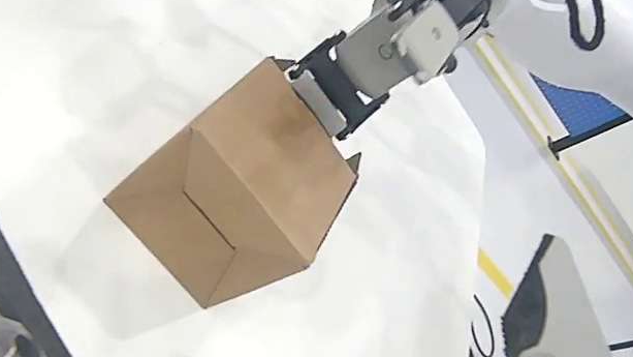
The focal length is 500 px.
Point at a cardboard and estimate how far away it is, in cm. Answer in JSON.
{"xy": [235, 206], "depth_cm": 22.0}
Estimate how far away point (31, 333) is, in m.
0.084
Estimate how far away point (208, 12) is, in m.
0.366
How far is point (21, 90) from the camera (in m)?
0.239
